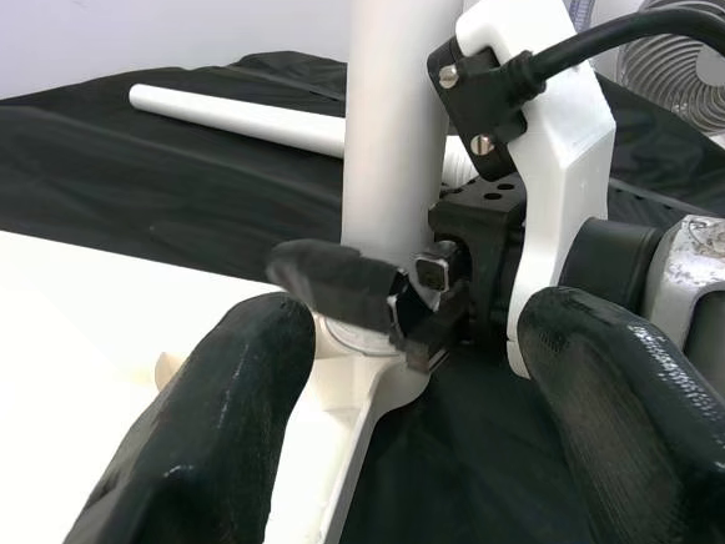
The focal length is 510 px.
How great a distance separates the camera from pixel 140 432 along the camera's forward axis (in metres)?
0.06

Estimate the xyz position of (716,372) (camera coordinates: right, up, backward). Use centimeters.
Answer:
(8.5, -2.4, -11.9)

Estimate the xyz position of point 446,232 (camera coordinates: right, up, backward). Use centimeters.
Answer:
(2.7, 1.3, -16.6)

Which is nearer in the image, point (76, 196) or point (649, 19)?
point (649, 19)

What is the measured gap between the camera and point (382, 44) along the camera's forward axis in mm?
160

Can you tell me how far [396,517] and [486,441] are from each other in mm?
51

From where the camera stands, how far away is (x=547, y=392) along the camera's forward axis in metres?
0.09

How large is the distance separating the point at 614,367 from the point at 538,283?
0.08 meters

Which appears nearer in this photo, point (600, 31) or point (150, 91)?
point (600, 31)

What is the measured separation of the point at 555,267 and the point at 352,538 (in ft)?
0.42

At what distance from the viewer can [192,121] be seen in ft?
1.39

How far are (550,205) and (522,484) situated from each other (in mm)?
125

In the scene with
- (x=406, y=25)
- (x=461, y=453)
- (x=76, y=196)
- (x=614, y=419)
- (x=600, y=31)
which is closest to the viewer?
(x=614, y=419)

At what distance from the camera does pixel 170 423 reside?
0.198 feet

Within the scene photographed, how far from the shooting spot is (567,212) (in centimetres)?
14.0

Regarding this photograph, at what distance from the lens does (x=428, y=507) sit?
0.656ft

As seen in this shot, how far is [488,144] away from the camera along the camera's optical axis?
14.2 cm
